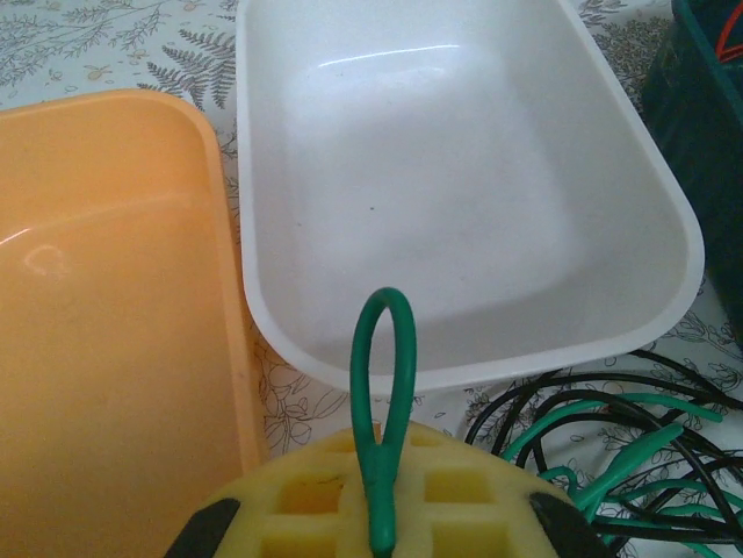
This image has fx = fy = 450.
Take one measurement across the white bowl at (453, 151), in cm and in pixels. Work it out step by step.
Actual span ≈ 16.5 cm
Edge pixels: (240, 195), (683, 195)
Span in the image = 683 - 240 = 443 px
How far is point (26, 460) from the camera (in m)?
0.191
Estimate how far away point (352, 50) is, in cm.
28.7
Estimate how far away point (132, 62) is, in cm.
31.0
